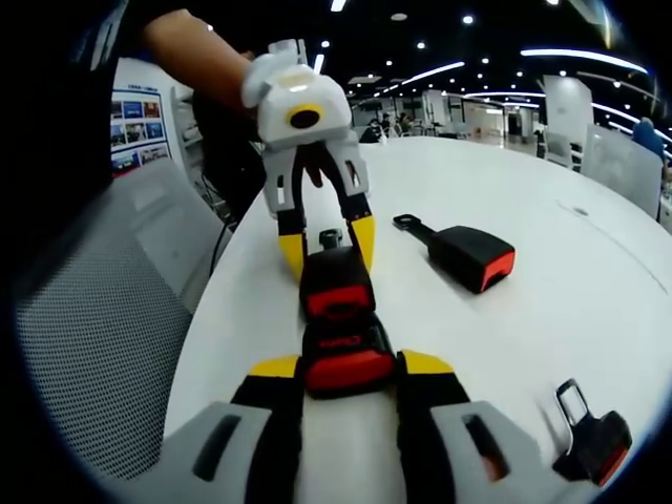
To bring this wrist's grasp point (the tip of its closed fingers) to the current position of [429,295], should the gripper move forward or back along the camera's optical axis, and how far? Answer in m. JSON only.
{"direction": "forward", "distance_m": 0.037}

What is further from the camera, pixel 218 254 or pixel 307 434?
pixel 218 254

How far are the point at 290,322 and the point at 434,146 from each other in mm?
1022

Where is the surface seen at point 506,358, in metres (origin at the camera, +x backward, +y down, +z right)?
(-0.100, 0.064, 0.102)

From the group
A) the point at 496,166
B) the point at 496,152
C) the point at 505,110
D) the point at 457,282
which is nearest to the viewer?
the point at 457,282

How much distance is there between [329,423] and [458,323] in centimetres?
10.5

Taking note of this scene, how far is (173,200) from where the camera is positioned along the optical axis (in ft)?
0.825

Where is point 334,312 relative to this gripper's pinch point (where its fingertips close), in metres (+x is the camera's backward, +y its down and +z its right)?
(-0.016, -0.026, -0.010)

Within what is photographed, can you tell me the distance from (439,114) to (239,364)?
641.7 centimetres

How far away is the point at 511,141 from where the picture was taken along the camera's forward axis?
3701 millimetres

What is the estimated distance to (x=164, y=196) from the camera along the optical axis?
0.234 metres

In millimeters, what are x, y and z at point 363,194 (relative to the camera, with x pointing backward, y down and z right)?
(-191, -55, 18)

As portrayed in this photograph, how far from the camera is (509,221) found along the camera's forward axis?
23.6cm

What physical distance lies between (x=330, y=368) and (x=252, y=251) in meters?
0.218

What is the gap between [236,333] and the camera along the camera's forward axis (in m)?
0.160

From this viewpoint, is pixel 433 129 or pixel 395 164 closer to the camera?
pixel 395 164

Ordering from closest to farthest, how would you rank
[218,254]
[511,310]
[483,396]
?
[483,396], [511,310], [218,254]

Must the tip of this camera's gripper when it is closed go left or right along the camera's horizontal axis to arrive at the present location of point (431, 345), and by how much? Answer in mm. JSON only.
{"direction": "right", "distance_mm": 52}

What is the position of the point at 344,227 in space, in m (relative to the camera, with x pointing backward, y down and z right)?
(-0.288, -0.038, 0.002)

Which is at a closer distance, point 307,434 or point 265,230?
point 307,434

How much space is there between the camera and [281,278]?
0.214 meters

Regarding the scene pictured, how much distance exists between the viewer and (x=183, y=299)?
0.680 ft

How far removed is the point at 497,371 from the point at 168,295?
0.304 metres

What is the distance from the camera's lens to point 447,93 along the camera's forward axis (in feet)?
14.029

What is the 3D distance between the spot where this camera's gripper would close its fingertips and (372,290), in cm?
4.7

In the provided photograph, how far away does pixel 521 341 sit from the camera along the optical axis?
105mm

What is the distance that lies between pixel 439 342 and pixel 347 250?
0.105 meters
